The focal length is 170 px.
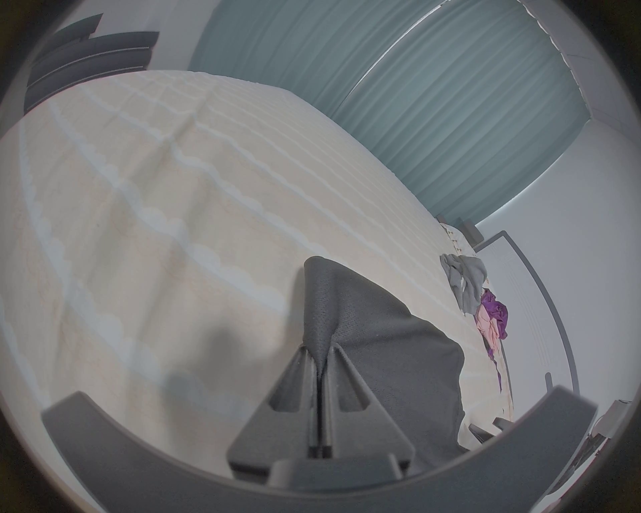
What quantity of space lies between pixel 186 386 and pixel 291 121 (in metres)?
0.56

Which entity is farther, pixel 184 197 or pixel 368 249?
pixel 368 249

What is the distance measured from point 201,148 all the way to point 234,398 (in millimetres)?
238

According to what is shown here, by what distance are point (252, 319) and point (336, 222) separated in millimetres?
171

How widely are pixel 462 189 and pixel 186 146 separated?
1.87 m

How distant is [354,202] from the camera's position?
1.035 feet

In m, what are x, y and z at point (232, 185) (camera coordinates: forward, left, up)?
(0.158, 0.088, 0.072)

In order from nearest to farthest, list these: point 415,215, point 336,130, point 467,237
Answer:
point 415,215 < point 336,130 < point 467,237

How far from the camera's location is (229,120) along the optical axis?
22.4 centimetres

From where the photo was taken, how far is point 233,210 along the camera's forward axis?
0.14 meters

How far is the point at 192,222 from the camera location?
4.53 inches

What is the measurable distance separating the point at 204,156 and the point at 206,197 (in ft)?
0.22

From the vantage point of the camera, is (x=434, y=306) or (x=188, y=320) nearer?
(x=188, y=320)

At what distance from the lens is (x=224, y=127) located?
0.20 meters

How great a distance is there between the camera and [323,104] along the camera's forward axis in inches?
41.76

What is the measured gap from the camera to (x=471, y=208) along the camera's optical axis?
1.32 m

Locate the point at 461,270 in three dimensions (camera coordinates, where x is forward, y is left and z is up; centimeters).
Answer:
(48.6, -48.6, -4.6)

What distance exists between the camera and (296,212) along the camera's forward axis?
197 mm

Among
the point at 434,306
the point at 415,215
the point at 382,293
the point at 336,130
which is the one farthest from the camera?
the point at 336,130

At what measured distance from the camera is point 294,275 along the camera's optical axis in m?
0.15

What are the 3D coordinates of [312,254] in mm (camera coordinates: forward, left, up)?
(177, 6, 2)

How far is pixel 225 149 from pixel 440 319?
0.46m

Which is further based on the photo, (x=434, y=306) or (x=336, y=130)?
(x=336, y=130)
